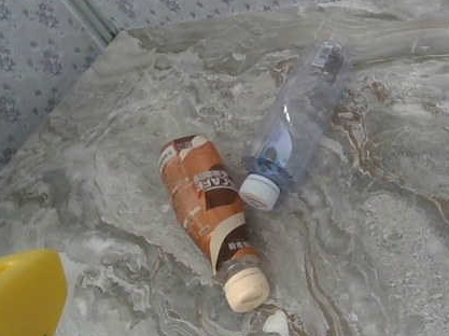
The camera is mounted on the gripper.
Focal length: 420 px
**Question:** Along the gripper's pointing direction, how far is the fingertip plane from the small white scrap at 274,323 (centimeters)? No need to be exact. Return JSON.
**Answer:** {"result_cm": 14}

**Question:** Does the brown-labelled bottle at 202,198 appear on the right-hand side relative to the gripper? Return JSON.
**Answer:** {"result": false}

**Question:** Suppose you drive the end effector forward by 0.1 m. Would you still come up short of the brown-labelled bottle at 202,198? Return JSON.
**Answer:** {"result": true}

